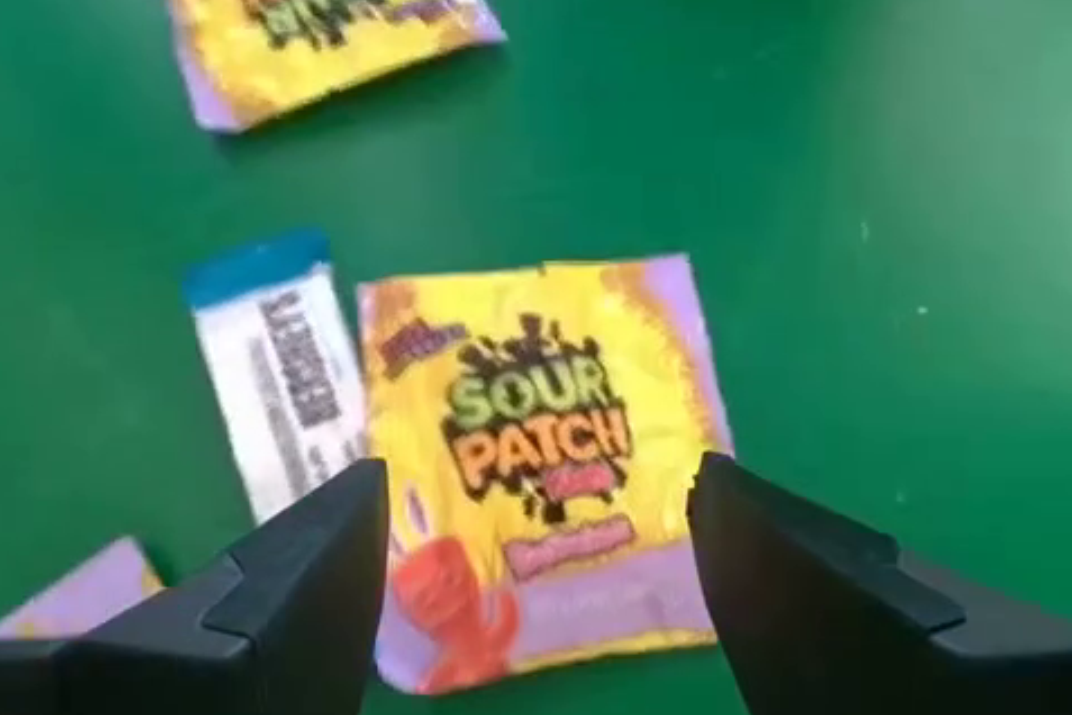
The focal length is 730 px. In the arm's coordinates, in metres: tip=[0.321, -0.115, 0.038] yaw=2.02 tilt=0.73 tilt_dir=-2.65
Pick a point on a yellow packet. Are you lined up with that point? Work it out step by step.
Yellow packet: at (544, 464)
Going straight down, the gripper lands at: (540, 519)
Gap right in the picture ≈ 0.001 m
Gap up in the picture ≈ 0.012 m
Picture right, in the arm's axes = (cos(yaw), sin(yaw)) = (cos(2.02), sin(2.02)) = (-0.434, 0.901)
Picture up, in the arm's axes = (-sin(yaw), cos(yaw)) = (-0.901, -0.434)
Move = gap right × picture right + gap up × picture up = 0.001 × (-0.434, 0.901) + 0.012 × (-0.901, -0.434) = (-0.011, -0.004) m
New position = tip + move = (0.321, -0.115) + (-0.011, -0.004) = (0.310, -0.119) m
Distance to move = √((-0.011)² + (-0.004)²) = 0.012 m
Lined up (within 0.02 m)? 0.012 < 0.02, so yes
